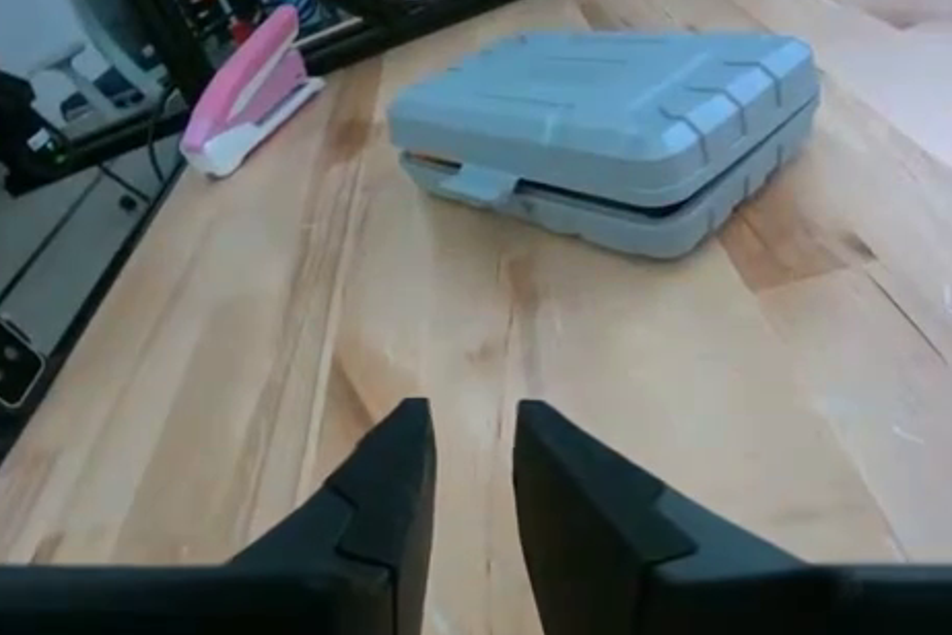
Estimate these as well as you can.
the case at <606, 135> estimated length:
20.3 cm
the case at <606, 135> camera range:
27.1 cm
